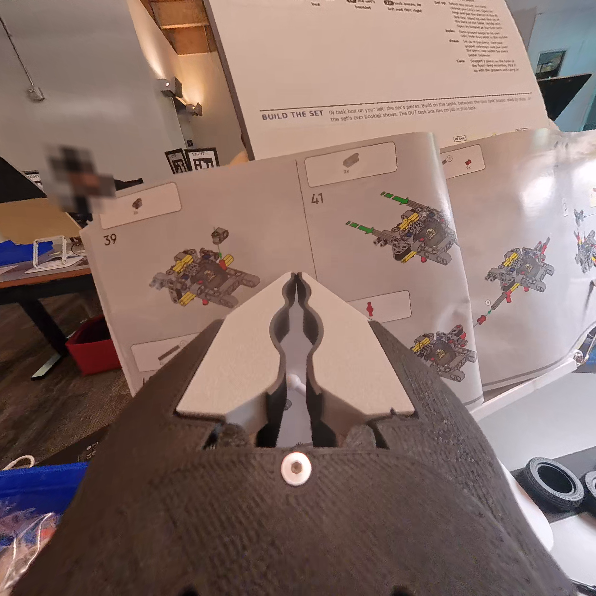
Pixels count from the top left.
What's the z-distance of the surface at 298,92 from the camera, in m? Tell me briefly. Answer: 0.17 meters.
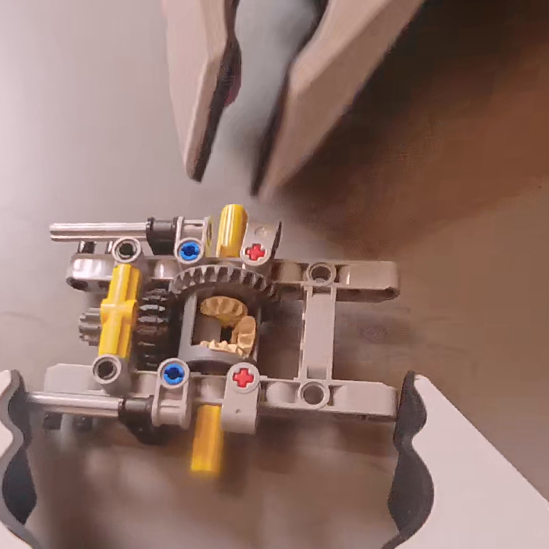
What's the z-distance of the surface at 384,437 from the camera, in m? Tell me briefly. Answer: 0.15 meters.
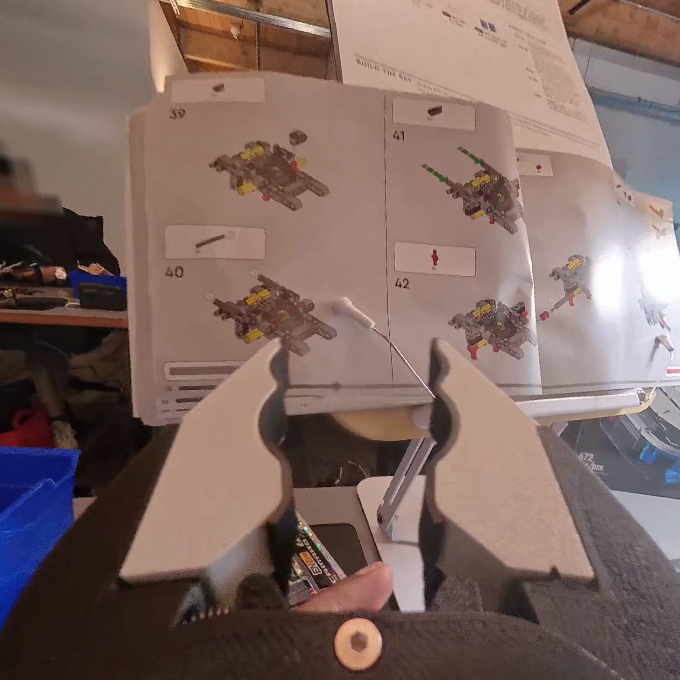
What's the z-distance of the surface at 189,198 from the camera, in m? Tell me briefly. Answer: 0.23 meters.
